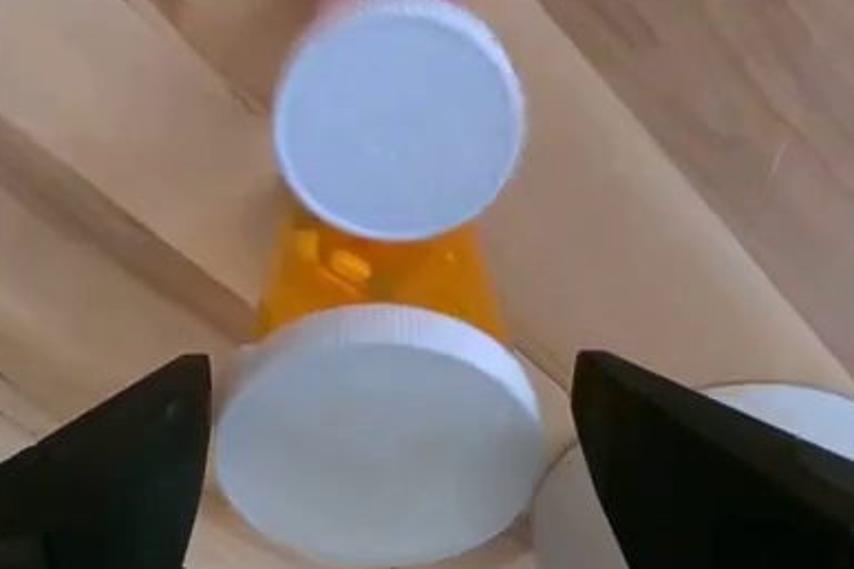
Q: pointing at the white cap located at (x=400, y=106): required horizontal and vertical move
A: 0.4 cm left; 4.4 cm up
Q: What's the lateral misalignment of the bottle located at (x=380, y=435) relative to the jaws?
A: 0.5 cm left
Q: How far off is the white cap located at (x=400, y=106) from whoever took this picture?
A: approximately 7.2 cm
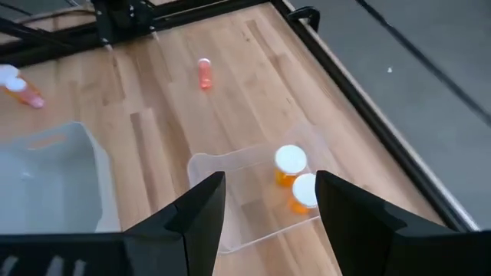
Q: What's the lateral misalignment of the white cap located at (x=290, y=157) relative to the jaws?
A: 4.4 cm right
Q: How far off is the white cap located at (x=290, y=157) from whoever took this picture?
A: approximately 35.6 cm
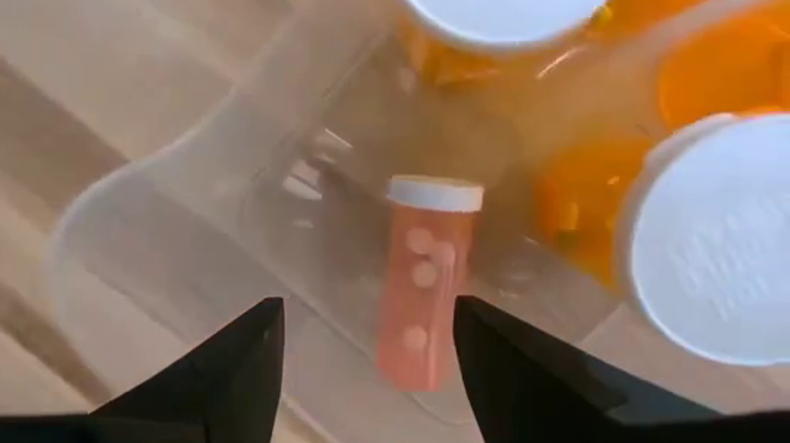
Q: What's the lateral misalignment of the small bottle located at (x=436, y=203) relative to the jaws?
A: 1.9 cm right
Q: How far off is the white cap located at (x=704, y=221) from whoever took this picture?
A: approximately 8.4 cm
